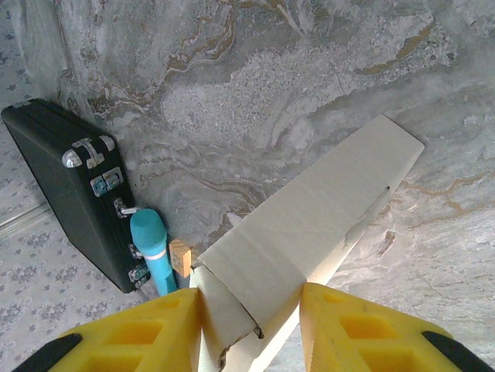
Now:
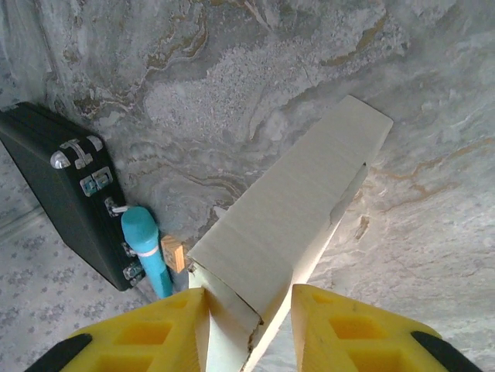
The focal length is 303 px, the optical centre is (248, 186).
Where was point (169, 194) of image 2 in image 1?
[181, 197]
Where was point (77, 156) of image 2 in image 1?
[89, 156]
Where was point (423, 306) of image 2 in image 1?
[447, 327]
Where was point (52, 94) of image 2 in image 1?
[66, 91]
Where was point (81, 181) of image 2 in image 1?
[92, 181]
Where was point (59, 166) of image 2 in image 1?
[71, 165]
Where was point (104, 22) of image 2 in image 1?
[125, 21]
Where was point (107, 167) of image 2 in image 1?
[118, 168]
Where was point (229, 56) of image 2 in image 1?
[256, 61]
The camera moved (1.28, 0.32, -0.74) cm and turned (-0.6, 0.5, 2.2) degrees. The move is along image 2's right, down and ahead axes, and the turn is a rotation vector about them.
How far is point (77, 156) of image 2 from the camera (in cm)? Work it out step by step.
Match in image 1: (89, 156)
Lens distortion: small
Corrected for the turn = (89, 156) rotated by (0.6, -0.5, -2.2) degrees = (84, 159)
Shift in x = 84 − 77 = 7 px, too small to triangulate
Depth ≈ 36.3 cm
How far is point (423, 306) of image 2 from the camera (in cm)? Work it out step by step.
Match in image 1: (447, 327)
Lens distortion: small
Corrected for the turn = (447, 327) rotated by (0.6, -0.5, -2.2) degrees = (447, 315)
Shift in x = 447 − 423 = 24 px
Pixels from centre = 447 − 248 = 199 px
Depth = (focal length × move right − pixels from centre × move ahead) / shift = (303 × 1.28 − 199 × (-0.74)) / 24 = (387.84 − (-147.26)) / 24 = 535.1 / 24 = 22.3 cm
